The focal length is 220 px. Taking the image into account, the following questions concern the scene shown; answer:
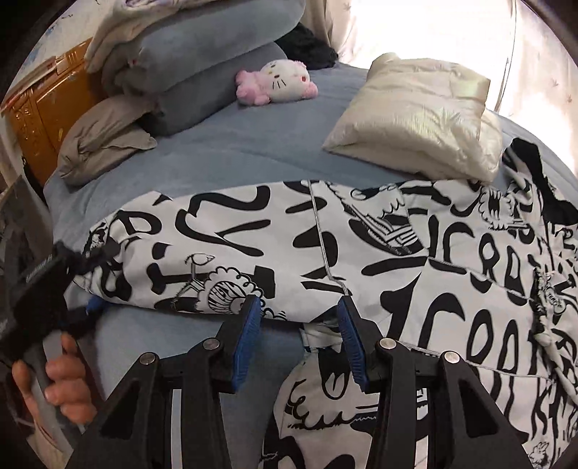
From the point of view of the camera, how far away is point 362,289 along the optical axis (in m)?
0.190

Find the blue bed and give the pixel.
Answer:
(235, 152)

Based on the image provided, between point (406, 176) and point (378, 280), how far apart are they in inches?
7.82

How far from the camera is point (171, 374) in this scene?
63 millimetres

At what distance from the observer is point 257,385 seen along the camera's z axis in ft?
0.519

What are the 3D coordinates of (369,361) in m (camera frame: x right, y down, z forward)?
(0.028, 0.043, 0.071)

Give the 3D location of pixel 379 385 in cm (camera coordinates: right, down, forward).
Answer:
(3.0, 5.0, 6.4)

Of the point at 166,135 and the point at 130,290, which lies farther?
the point at 166,135

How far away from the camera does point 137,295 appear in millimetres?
188

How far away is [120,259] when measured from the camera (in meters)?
0.179

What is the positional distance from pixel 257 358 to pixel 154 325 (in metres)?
0.119

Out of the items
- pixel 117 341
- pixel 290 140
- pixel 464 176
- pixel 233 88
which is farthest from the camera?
pixel 233 88

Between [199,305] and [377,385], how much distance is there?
16.3cm

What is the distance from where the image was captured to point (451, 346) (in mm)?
144

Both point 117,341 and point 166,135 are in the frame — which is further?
point 166,135

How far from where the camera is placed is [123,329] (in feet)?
0.612

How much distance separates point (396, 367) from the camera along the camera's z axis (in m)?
0.063

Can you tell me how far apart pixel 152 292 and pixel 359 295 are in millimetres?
198

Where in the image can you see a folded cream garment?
(412,119)
